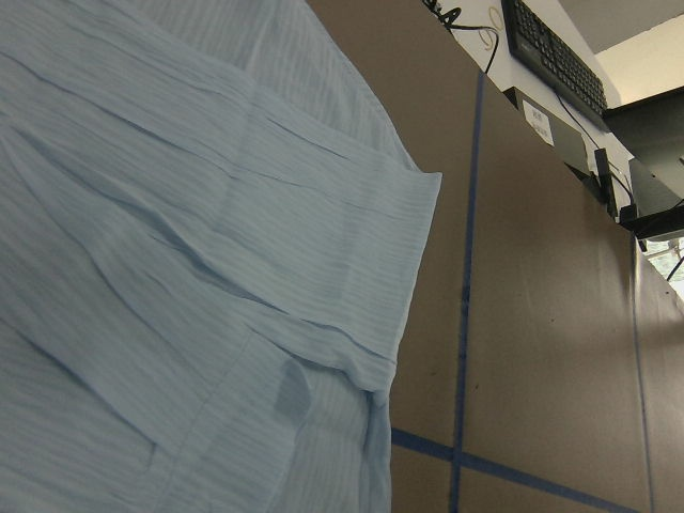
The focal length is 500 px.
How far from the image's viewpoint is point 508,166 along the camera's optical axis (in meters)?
0.529

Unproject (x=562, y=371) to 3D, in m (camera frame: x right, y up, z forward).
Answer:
(0.225, -0.114, 0.507)

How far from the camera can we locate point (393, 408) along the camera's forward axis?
1.067ft

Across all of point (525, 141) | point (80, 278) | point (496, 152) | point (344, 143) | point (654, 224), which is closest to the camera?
point (80, 278)

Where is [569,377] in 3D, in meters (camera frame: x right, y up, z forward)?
(0.234, -0.123, 0.514)

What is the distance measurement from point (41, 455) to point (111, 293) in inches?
2.64

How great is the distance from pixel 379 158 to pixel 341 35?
0.326 ft

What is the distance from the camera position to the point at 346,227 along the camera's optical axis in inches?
12.86

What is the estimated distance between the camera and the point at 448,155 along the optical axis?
44.7cm

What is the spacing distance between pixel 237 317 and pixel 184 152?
90mm

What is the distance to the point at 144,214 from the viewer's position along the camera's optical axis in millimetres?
233

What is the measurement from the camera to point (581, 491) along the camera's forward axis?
47.8cm

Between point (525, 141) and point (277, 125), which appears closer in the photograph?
point (277, 125)

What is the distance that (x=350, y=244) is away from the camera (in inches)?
12.75

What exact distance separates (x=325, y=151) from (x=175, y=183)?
0.116 meters

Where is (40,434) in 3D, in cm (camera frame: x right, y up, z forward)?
(-11.3, -6.5, 18.5)

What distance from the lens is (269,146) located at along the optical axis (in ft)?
0.979

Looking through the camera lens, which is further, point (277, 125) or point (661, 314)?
point (661, 314)

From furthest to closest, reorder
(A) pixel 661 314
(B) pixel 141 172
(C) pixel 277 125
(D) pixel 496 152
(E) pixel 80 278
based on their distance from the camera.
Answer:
(A) pixel 661 314, (D) pixel 496 152, (C) pixel 277 125, (B) pixel 141 172, (E) pixel 80 278

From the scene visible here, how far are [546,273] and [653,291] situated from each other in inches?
15.41

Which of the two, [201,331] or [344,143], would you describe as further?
[344,143]

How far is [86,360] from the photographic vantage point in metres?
0.202

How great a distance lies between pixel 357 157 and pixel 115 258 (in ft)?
0.618
